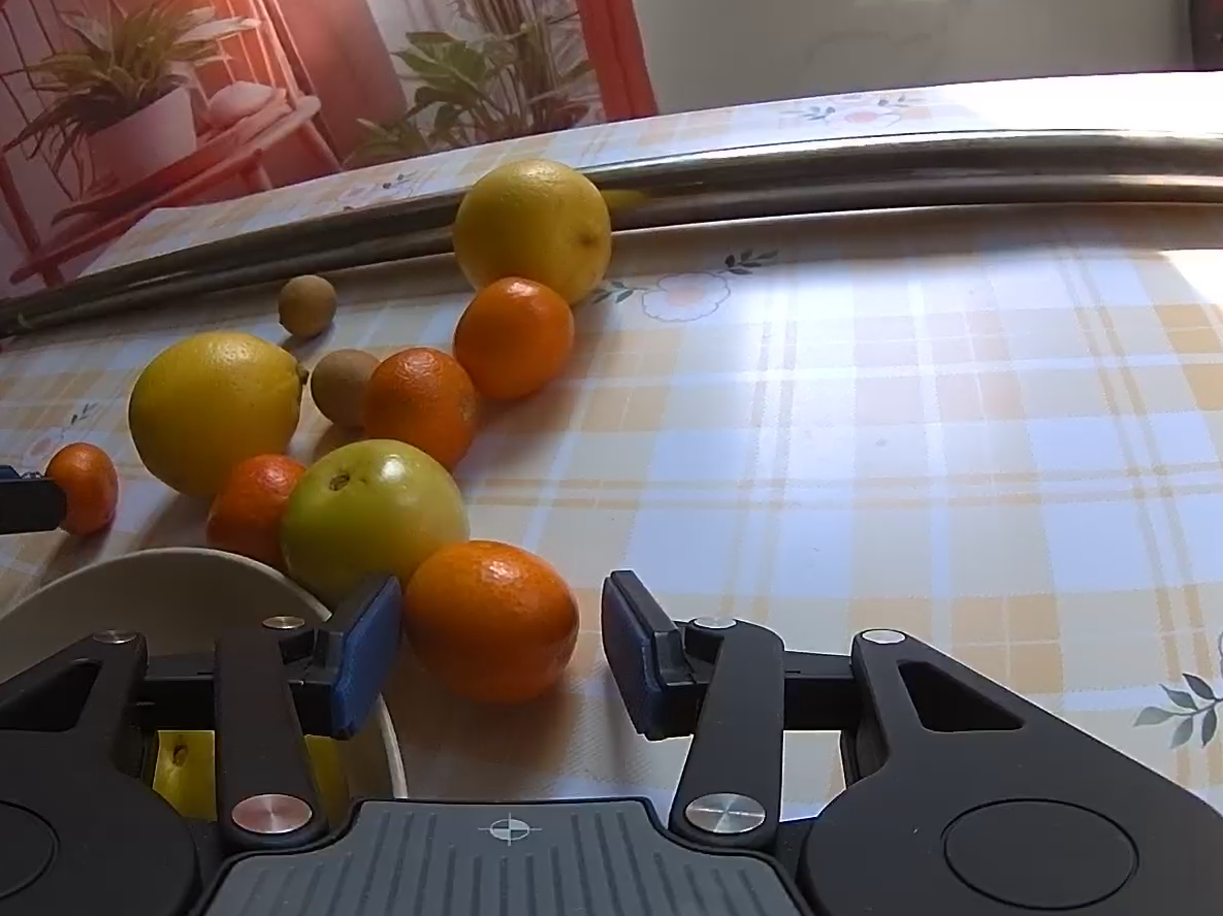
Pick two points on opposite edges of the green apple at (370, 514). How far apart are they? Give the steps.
Real size ≈ 4.6 cm
Endpoints: (282, 543), (456, 487)
Size in pixels = √((456 - 282)² + (543 - 487)²) = 183 px
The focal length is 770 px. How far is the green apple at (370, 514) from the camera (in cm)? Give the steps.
Distance = focal length × real size / size in pixels = 770 × 4.6 / 183 = 19.4 cm
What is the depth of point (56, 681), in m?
0.08
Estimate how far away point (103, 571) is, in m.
0.21
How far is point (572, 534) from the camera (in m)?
0.20
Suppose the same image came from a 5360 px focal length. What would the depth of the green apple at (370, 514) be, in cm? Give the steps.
Distance = focal length × real size / size in pixels = 5360 × 4.6 / 183 = 134.7 cm
